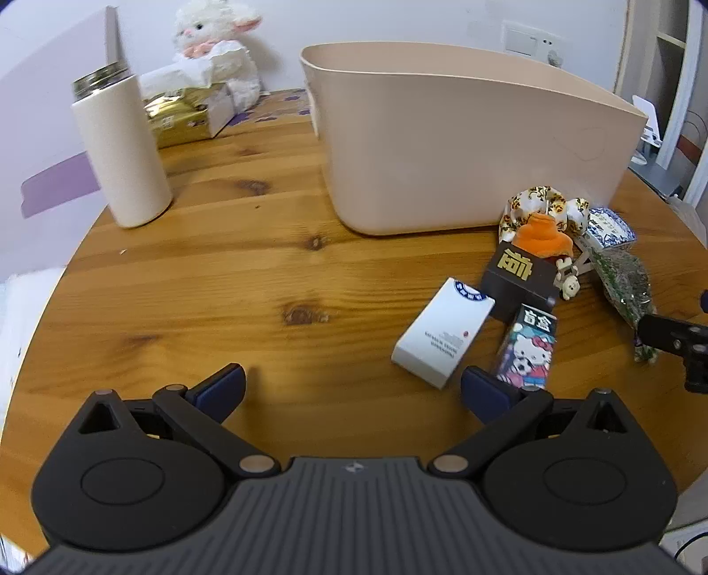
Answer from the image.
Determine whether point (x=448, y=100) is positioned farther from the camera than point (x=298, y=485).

Yes.

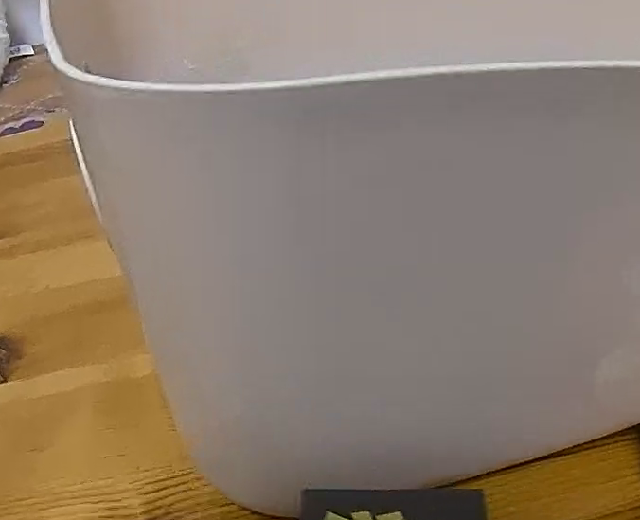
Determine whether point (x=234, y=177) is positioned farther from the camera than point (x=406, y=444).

No.

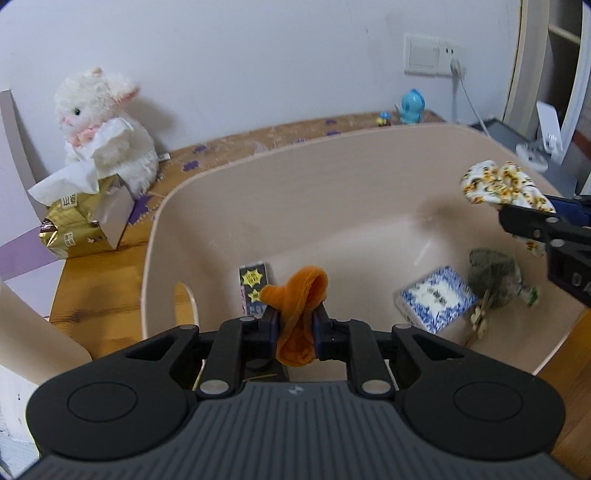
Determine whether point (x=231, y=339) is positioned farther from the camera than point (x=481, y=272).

No.

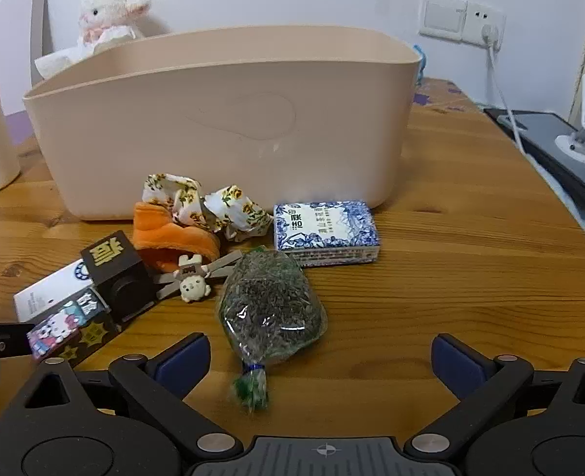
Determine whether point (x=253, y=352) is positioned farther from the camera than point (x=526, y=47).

No.

